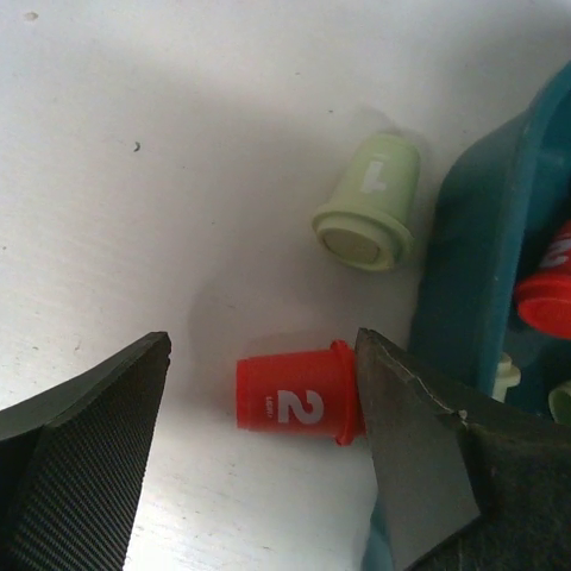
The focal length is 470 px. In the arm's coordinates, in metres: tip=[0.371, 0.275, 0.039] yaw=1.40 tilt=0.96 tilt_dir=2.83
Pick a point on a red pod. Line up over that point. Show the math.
Red pod: pixel (570, 300)
Spot straight below the gripper: (234, 341)
Gap right in the image ≈ 0.115 m
Gap up in the image ≈ 0.014 m
Image right, in the arm's axes = (cos(yaw), sin(yaw)) = (cos(1.40), sin(1.40)) = (0.170, 0.985)
Image up, in the arm's axes = (-sin(yaw), cos(yaw)) = (-0.985, 0.170)
Move = gap right × image right + gap up × image up = 0.115 × (0.170, 0.985) + 0.014 × (-0.985, 0.170) = (0.006, 0.116) m
Target = tip + move = (0.371, 0.275) + (0.006, 0.116) = (0.377, 0.391) m
Length of the move = √(0.006² + 0.116²) = 0.116 m
Already lined up (within 0.02 m)? 0.116 ≥ 0.02, so no
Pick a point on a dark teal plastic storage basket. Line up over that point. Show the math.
Dark teal plastic storage basket: pixel (506, 193)
Spot straight below the gripper: (234, 341)
Gap right in the image ≈ 0.067 m
Gap up in the image ≈ 0.042 m
Image right, in the arm's axes = (cos(yaw), sin(yaw)) = (cos(1.40), sin(1.40)) = (0.170, 0.985)
Image up, in the arm's axes = (-sin(yaw), cos(yaw)) = (-0.985, 0.170)
Move = gap right × image right + gap up × image up = 0.067 × (0.170, 0.985) + 0.042 × (-0.985, 0.170) = (-0.030, 0.073) m
Target = tip + move = (0.371, 0.275) + (-0.030, 0.073) = (0.341, 0.348) m
Length of the move = √((-0.030)² + 0.073²) = 0.079 m
Already lined up (within 0.02 m)? 0.079 ≥ 0.02, so no
